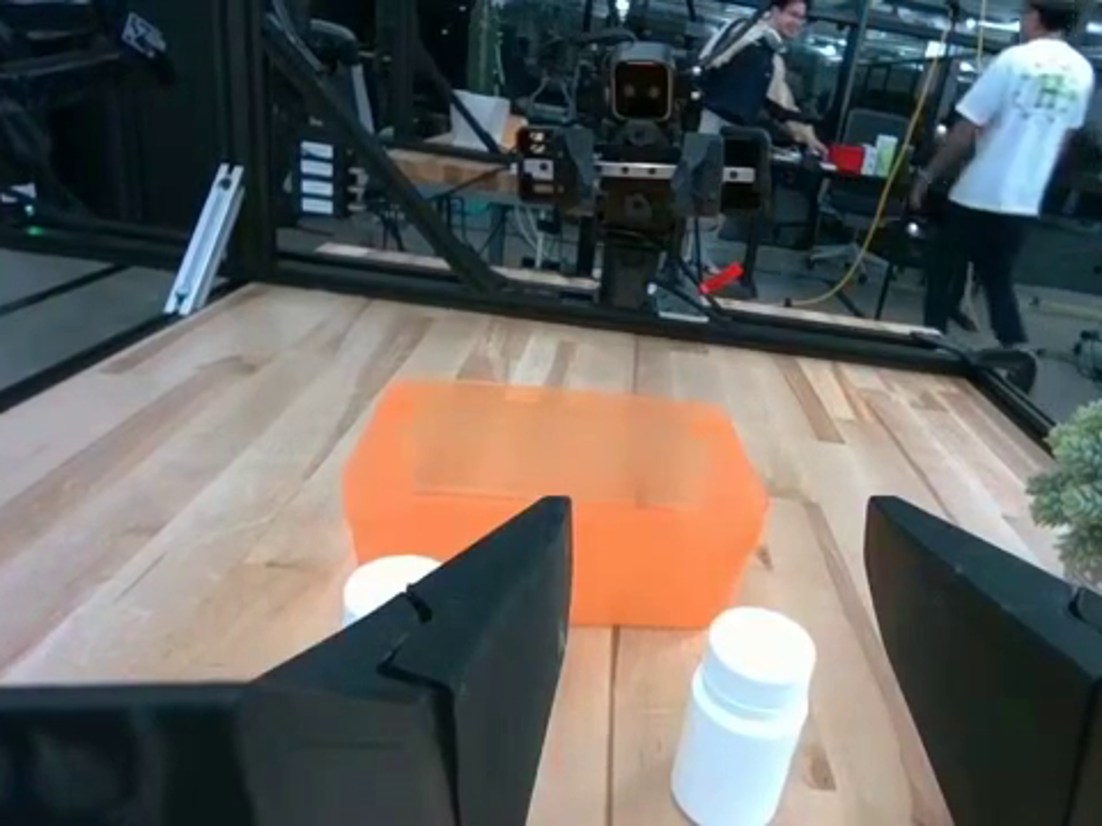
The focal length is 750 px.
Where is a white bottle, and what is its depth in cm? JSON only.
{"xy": [749, 684], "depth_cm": 23.1}
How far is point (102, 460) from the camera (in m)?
0.403
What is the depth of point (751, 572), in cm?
40.2
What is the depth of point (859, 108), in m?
3.739
